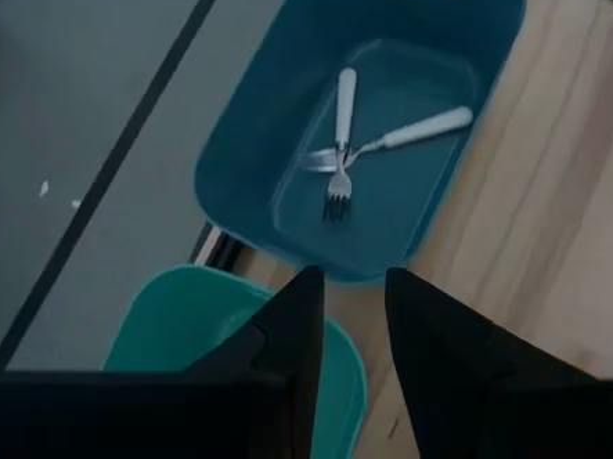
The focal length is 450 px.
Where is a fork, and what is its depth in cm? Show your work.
Pixel: (338, 197)
Endpoints: (335, 220), (352, 69)
Span in the image = √((352 − 335)² + (220 − 69)²) = 152 px
Physical span ≈ 16.0 cm
Distance = focal length × physical span ÷ span in the image = 450 × 16.0 ÷ 152 = 47.4 cm
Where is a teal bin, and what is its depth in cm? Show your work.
Pixel: (424, 39)
Endpoints: (259, 48), (465, 147)
Span in the image = √((465 − 259)² + (147 − 48)²) = 229 px
Physical span ≈ 20.5 cm
Distance = focal length × physical span ÷ span in the image = 450 × 20.5 ÷ 229 = 40.3 cm
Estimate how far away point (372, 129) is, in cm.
44.8
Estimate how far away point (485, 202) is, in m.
0.403
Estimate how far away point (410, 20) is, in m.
0.431
